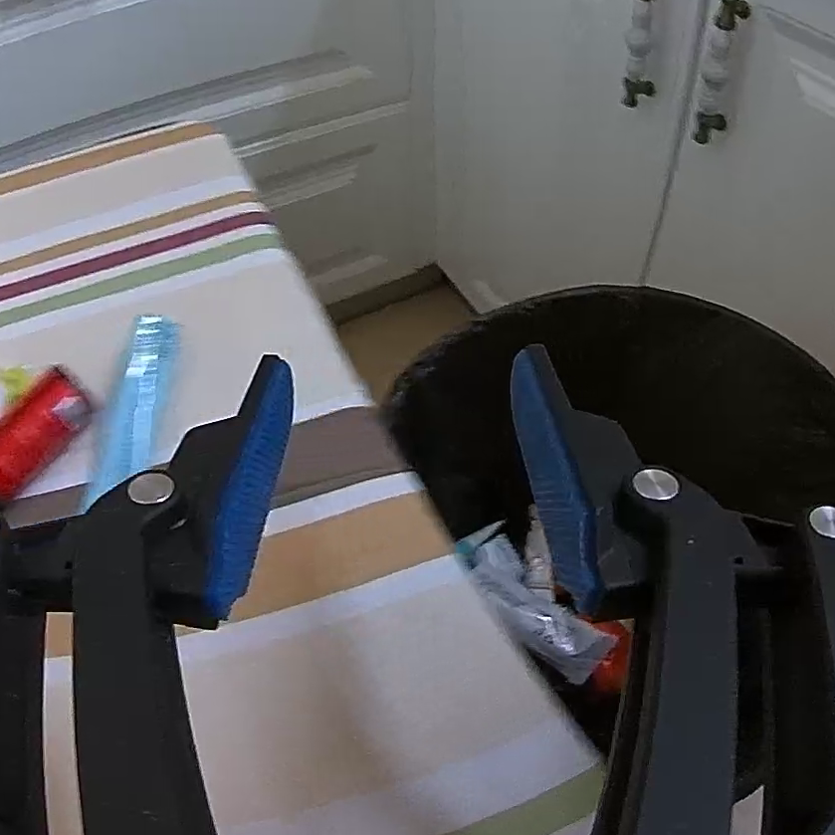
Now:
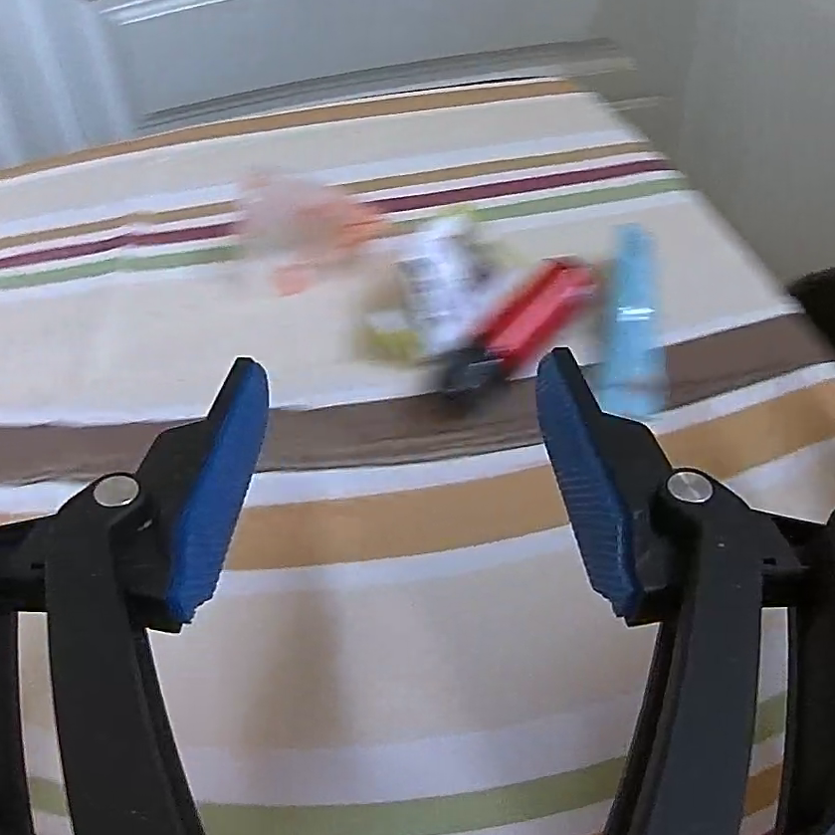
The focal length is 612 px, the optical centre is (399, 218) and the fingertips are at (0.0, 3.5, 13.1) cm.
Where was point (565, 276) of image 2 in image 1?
[62, 386]
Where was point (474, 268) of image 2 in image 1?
out of view
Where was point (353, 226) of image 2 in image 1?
out of view
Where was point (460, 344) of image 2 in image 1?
out of view
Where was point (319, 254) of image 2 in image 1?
out of view
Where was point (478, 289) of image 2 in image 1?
out of view
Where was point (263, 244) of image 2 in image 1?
out of view
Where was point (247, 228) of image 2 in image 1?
out of view
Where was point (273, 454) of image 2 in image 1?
out of view
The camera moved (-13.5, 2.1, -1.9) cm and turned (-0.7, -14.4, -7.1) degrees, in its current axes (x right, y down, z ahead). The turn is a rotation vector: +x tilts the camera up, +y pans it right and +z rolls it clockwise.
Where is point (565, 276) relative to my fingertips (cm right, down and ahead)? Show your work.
In image 1: (62, 386)
Lens distortion: too large to triangulate
Estimated depth ≈ 22.0 cm
Right of the camera = (x - centre x) × depth / focal length = (565 - 399) × 22.0 / 612 = 6.0 cm
Down from the camera = (y - centre y) × depth / focal length = (276 - 218) × 22.0 / 612 = 2.1 cm
Offset = (right, down, depth) - fingertips = (6.0, 2.1, 22.0) - (0.0, 3.5, 13.1) = (6.0, -1.4, 8.9) cm
Between the fingers? no
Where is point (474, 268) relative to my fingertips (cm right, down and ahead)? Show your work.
In image 1: out of view, so can't triangulate
Estimated depth ≈ 22.4 cm
Right of the camera = (x - centre x) × depth / focal length = (474 - 399) × 22.4 / 612 = 2.7 cm
Down from the camera = (y - centre y) × depth / focal length = (268 - 218) × 22.4 / 612 = 1.8 cm
Offset = (right, down, depth) - fingertips = (2.7, 1.8, 22.4) - (0.0, 3.5, 13.1) = (2.7, -1.7, 9.3) cm
Between the fingers? no
